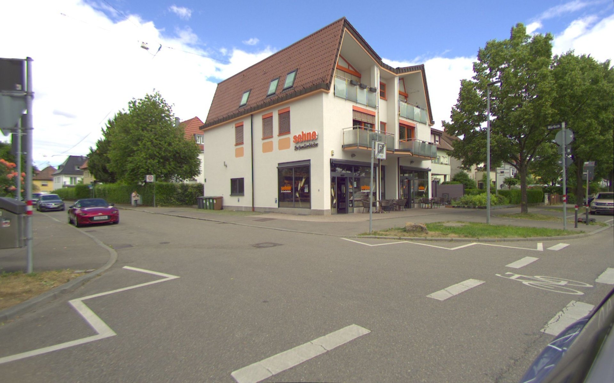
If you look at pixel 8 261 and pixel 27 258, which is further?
pixel 27 258

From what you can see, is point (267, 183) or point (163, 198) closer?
point (267, 183)

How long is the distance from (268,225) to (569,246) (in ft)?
33.6

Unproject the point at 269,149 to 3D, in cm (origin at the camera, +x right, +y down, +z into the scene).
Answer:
(-221, -247, 2107)

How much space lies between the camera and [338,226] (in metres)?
12.7

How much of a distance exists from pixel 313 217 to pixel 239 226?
3.95 metres

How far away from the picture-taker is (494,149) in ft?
56.8

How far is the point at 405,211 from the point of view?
19353mm

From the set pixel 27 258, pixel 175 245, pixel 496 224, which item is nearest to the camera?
pixel 27 258

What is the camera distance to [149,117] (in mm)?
31771

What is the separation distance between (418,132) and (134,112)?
1062 inches

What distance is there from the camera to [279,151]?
20245 millimetres

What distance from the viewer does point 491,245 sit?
8668mm

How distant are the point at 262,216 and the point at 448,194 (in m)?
20.0

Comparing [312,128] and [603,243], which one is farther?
[312,128]

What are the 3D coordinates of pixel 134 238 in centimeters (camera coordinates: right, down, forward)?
(-557, 160, 1050)

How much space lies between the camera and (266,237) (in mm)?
10556

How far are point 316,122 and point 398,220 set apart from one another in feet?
23.3

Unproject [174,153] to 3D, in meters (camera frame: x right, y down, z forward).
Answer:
(-13.85, -3.60, 34.21)

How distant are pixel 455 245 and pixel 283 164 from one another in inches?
505

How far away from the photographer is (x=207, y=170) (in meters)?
27.6

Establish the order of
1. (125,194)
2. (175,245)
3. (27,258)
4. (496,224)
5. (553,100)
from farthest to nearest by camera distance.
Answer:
(125,194) → (553,100) → (496,224) → (175,245) → (27,258)

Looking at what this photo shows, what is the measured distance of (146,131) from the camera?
31.5 metres
